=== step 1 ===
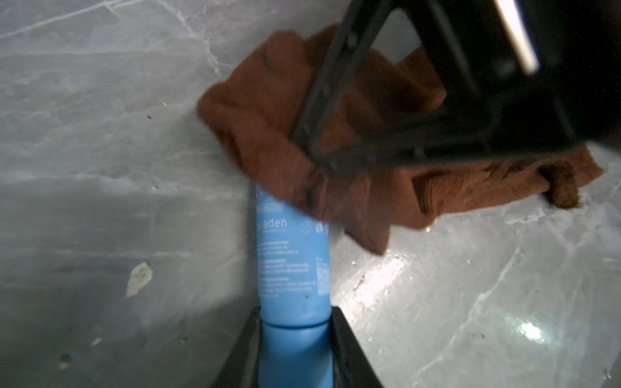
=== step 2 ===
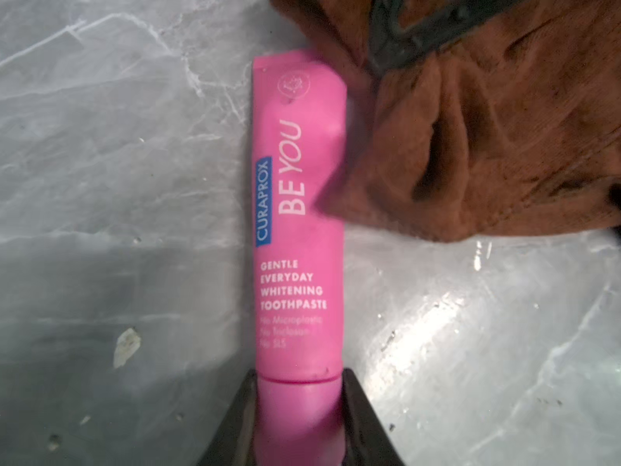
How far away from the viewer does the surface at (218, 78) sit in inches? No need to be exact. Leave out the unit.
5
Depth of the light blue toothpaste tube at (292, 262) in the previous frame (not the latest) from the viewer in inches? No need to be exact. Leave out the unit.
3
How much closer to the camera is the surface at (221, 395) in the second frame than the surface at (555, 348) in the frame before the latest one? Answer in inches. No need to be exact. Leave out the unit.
1
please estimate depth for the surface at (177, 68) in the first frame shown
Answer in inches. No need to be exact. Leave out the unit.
5
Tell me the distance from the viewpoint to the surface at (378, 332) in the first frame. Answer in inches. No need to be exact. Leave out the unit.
4
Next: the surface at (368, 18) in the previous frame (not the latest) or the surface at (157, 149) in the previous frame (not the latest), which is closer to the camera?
surface at (368, 18) in the previous frame (not the latest)
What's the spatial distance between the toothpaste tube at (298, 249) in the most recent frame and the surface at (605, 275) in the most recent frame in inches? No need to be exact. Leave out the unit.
6
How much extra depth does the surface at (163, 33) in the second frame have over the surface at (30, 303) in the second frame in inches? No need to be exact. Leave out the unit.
1
